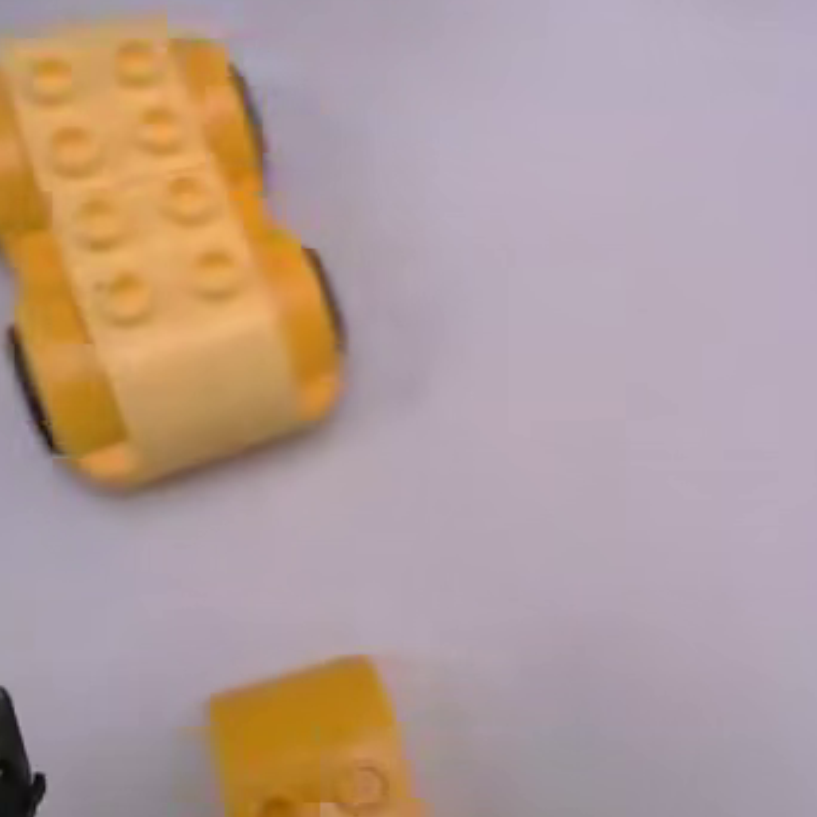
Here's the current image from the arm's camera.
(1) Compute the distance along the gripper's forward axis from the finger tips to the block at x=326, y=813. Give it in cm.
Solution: 3.9 centimeters.
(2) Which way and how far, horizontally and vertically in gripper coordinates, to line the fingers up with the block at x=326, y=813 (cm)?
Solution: Left: 2.6 centimeters, then down: 5.8 centimeters.
